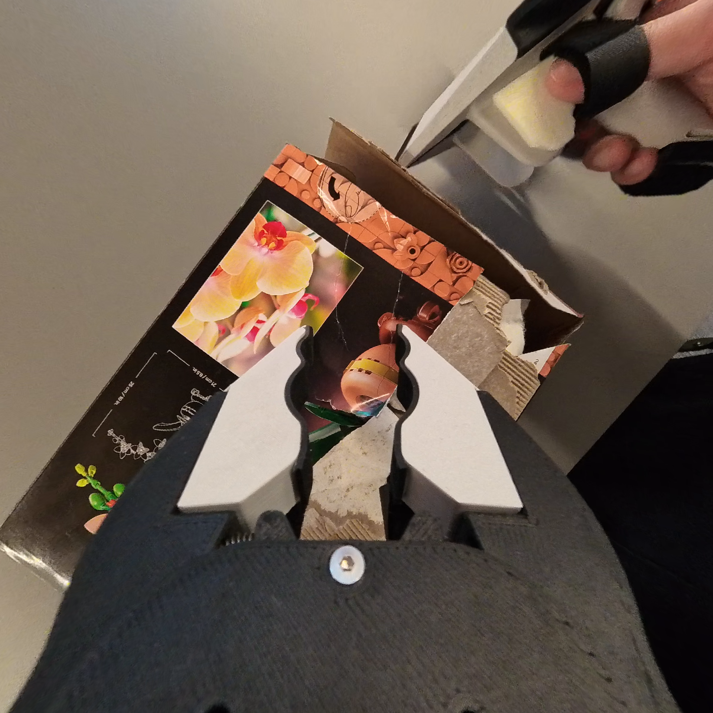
farther from lens, the point at x=404, y=225 or the point at x=567, y=290: the point at x=567, y=290
measured depth of the point at x=521, y=598: 4.6 cm
distance from camera to the point at x=235, y=231: 15.9 cm
depth to the point at x=538, y=109: 14.2 cm
lens-to-point at x=514, y=460 distance: 7.2 cm
the point at x=128, y=335 range from camera: 21.8 cm
dist the point at x=521, y=598 to the point at x=235, y=231: 17.7 cm
line length the point at x=514, y=460 to the point at x=538, y=109: 16.6 cm
